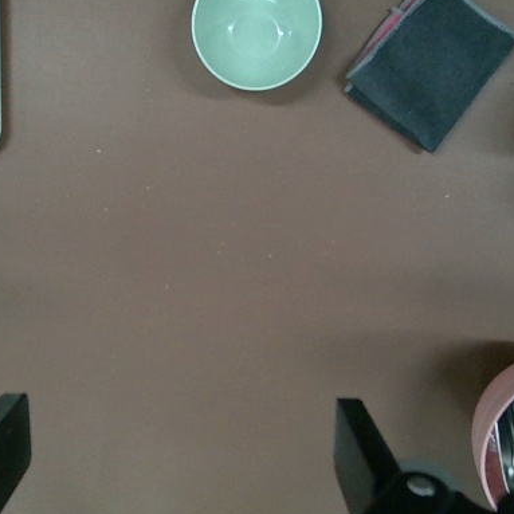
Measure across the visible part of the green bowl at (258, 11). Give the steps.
Actual size: about 12.1 cm
Edge pixels: (192, 23), (321, 23)
Size in pixels = 321 - 192 = 129 px
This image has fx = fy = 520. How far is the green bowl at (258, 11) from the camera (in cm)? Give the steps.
Distance = focal length * actual size / size in pixels = 520 * 12.1 / 129 = 48.8 cm
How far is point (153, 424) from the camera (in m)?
0.603
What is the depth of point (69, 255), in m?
0.576
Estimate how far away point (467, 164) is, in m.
0.539
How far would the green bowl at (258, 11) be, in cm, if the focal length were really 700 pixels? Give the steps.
Distance = focal length * actual size / size in pixels = 700 * 12.1 / 129 = 65.7 cm
